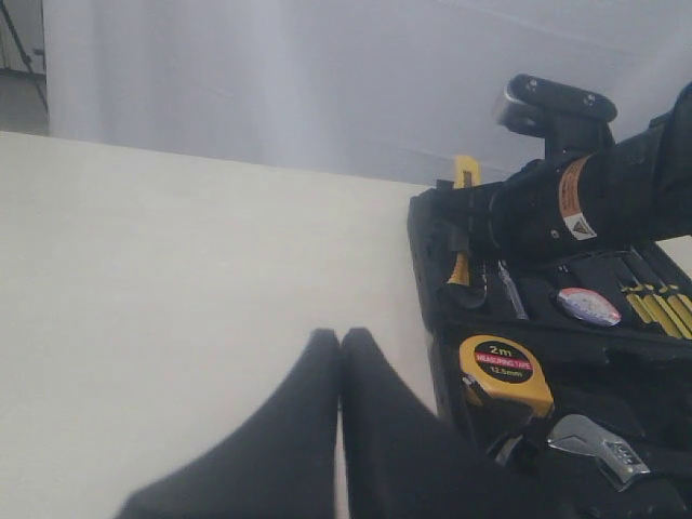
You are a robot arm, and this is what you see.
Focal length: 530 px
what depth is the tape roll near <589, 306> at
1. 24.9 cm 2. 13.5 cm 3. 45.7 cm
3.
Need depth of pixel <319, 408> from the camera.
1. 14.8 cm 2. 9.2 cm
2.
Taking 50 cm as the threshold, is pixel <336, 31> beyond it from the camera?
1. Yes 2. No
1.
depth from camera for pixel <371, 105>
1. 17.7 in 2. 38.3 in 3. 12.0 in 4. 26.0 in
2.
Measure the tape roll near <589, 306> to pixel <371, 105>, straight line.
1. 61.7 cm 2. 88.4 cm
1.
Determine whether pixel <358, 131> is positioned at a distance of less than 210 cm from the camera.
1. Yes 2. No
1.
